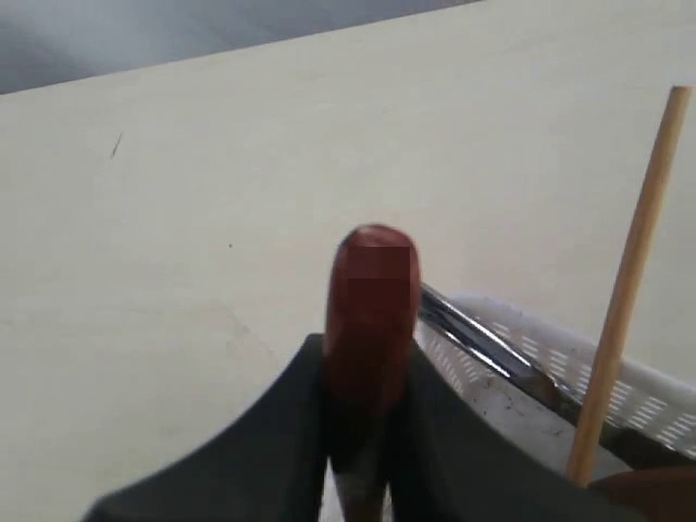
1. Is the point at (343, 115) less than 6 inches out from the lens? Write 1 for yes and 0 for no.
0
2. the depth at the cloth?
I can't tell, because I don't see any cloth.
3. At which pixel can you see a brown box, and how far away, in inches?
I don't see the brown box anywhere in the frame.
4. At which pixel can you see a chopstick, and how far away, in inches?
(631, 273), 9.7 inches
